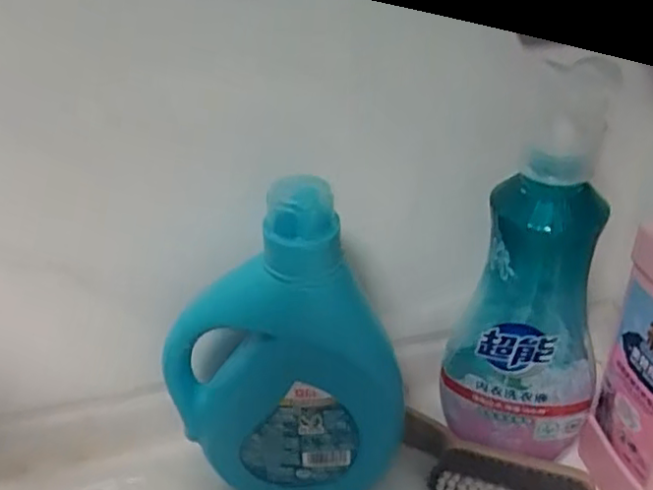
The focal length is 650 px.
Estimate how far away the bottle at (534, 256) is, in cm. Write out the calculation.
Edges: (597, 55), (499, 448)
True size ≈ 25.5 cm
Size in pixels = √((597 − 499)² + (448 − 55)²) = 405 px
Distance from the camera = focal length × true size ÷ size in pixels = 650 × 25.5 ÷ 405 = 40.9 cm
